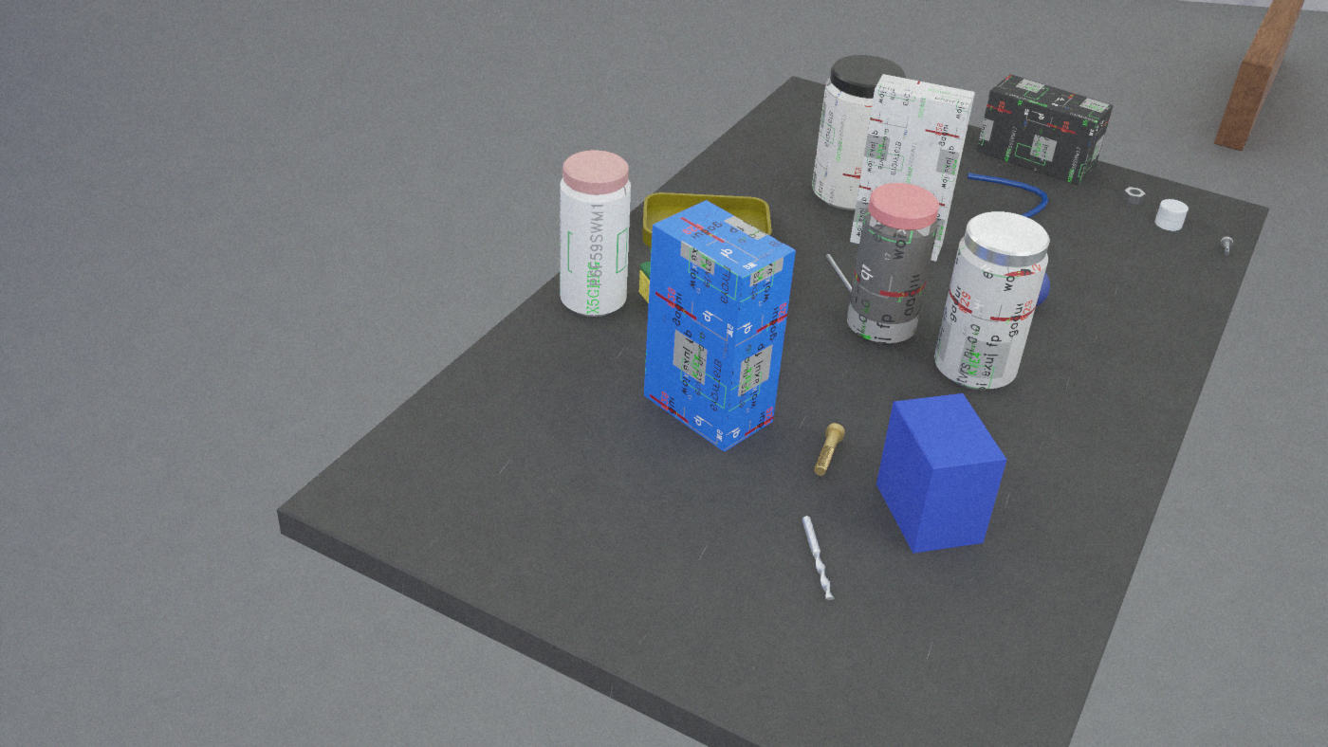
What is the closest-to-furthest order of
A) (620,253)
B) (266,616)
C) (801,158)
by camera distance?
(620,253) < (801,158) < (266,616)

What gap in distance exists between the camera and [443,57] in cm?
375.2

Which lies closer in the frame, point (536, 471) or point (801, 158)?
point (536, 471)

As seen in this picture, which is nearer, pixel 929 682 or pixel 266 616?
pixel 929 682

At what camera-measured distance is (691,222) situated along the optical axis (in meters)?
1.01

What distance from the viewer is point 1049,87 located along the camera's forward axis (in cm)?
146.3

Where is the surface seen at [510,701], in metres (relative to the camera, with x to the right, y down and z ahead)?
(-0.233, 0.500, 1.955)

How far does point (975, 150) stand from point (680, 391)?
622 mm

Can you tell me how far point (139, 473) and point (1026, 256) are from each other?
178.6 cm

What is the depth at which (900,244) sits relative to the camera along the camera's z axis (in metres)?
1.11

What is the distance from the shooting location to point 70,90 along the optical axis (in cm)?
347.1

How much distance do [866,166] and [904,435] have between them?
39.4 cm

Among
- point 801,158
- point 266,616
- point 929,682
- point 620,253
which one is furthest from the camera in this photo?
point 266,616

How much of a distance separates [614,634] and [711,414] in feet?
0.73

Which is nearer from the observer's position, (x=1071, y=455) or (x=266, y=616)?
(x=1071, y=455)

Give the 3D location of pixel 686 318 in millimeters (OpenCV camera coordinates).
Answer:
(18, -43, 1021)

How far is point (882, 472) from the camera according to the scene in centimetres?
101.7

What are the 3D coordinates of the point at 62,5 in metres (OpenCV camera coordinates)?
(-1.831, -1.121, 3.911)

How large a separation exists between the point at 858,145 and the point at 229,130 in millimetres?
2447

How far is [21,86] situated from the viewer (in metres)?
3.47

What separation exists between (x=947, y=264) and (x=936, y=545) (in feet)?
1.35

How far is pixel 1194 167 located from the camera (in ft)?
11.29

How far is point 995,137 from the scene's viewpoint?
147.5 cm
